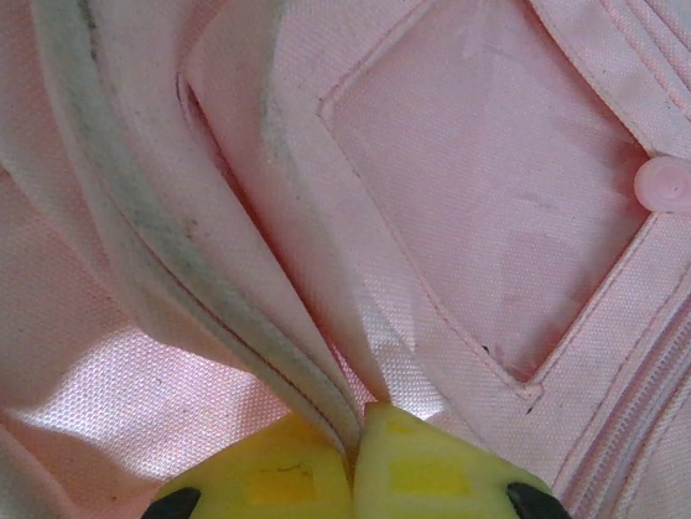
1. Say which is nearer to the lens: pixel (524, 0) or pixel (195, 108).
Pixel (195, 108)
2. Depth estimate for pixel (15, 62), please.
About 81 millimetres
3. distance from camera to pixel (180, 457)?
About 94 millimetres
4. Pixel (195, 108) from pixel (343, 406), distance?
About 63 millimetres
